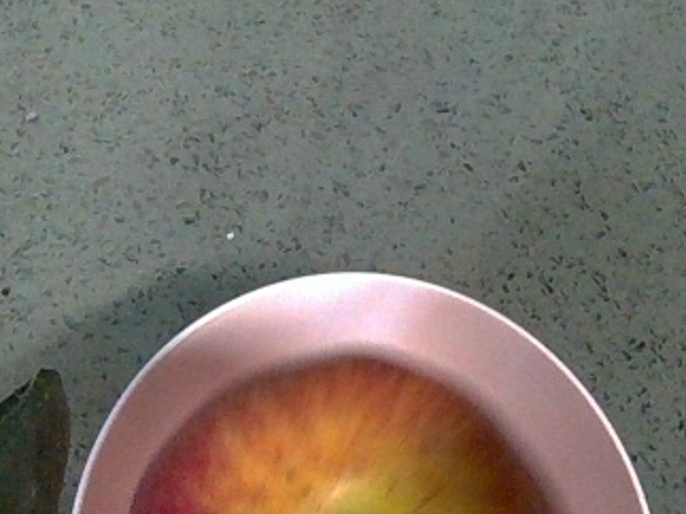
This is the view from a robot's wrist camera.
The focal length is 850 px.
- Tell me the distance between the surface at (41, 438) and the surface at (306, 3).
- 22.5 centimetres.
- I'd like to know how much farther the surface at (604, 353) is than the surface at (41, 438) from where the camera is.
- 15.0 centimetres.
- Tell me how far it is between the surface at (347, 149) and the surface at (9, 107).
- 10.3 centimetres.
